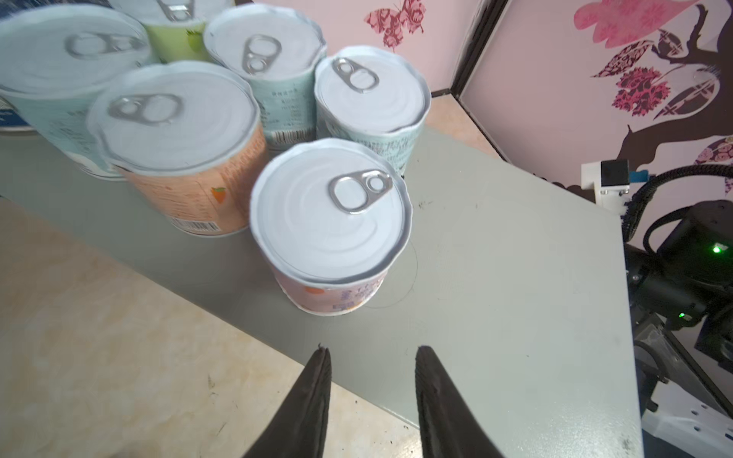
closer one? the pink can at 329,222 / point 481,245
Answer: The pink can at 329,222
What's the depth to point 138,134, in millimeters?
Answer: About 120 mm
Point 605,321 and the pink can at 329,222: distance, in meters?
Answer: About 0.207 m
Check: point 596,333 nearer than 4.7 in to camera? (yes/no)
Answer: No
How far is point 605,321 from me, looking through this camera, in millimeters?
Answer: About 181 mm
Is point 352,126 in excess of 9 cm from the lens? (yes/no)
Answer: Yes
